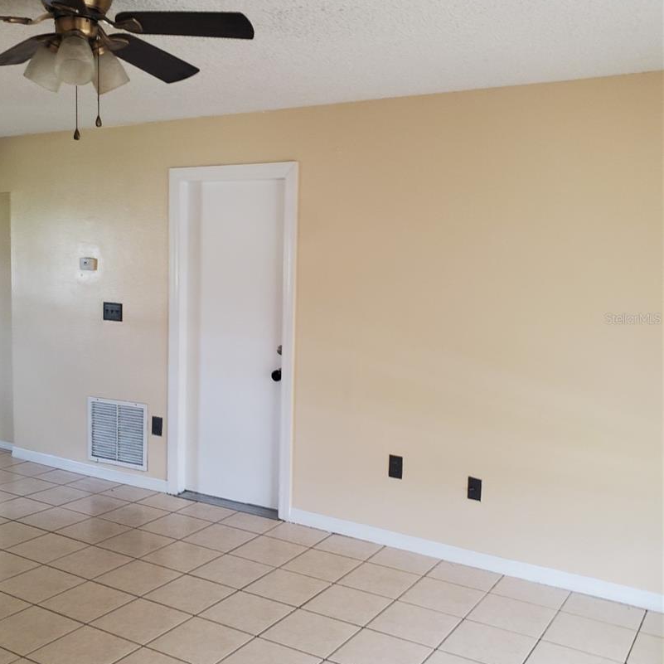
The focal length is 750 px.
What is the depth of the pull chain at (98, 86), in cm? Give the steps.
Edge pixels: (98, 53), (98, 128)
Physical size ≈ 22.1 cm
Size in the image = 128 - 53 = 75 px
Depth = focal length · physical size / size in the image = 750 · 22.1 / 75 = 221.0 cm
